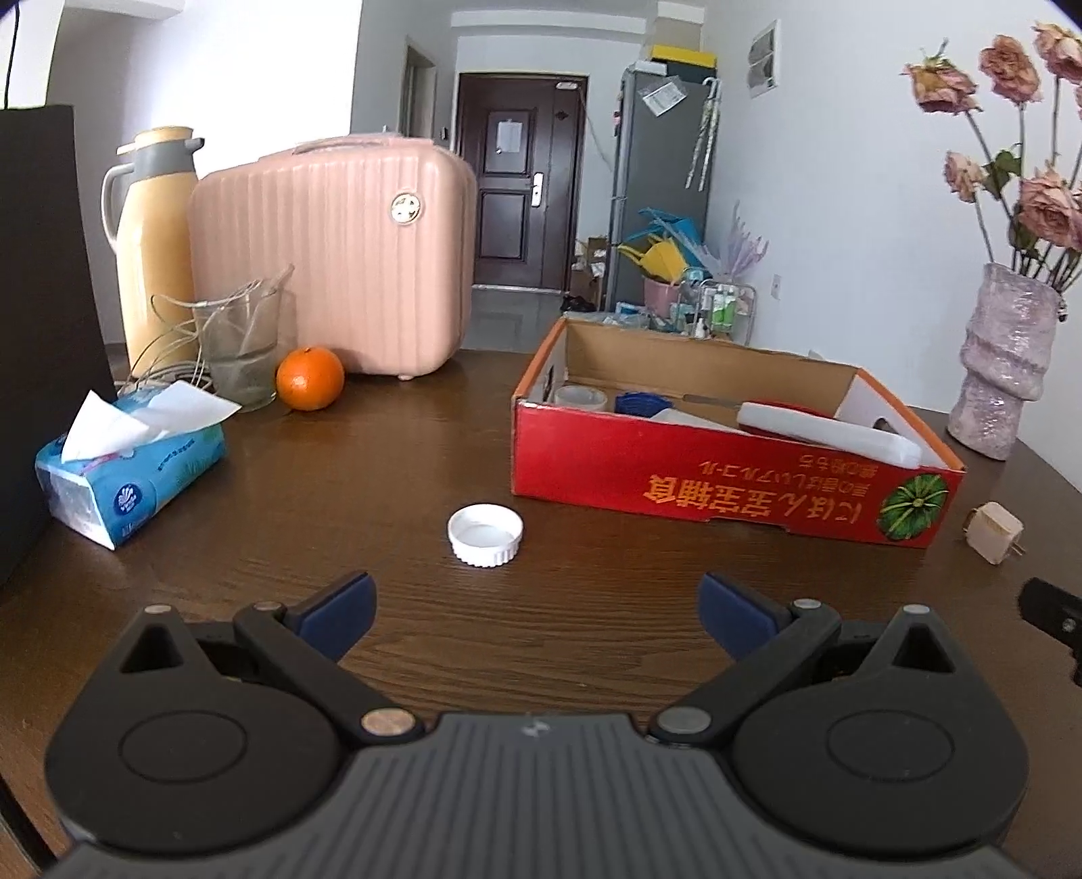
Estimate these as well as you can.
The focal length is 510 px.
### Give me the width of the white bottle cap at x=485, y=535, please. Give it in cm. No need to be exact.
4 cm

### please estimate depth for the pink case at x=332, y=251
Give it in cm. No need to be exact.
42 cm

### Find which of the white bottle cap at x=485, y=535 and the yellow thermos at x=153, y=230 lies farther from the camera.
the yellow thermos

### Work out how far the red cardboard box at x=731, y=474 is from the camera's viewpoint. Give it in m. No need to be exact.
0.29 m

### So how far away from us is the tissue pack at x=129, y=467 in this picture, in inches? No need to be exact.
10 in

